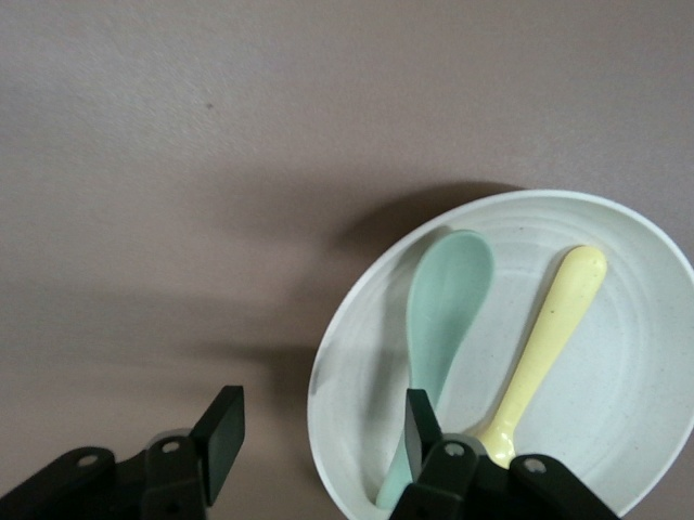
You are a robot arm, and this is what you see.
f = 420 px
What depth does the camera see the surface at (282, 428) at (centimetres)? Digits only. 21.4
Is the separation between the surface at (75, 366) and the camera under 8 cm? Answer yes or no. No.
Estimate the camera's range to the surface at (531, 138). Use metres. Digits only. 0.195
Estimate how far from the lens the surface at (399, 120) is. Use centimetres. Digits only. 18.6
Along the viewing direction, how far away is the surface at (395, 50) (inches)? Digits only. 7.0
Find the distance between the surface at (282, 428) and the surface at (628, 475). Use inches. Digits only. 7.6
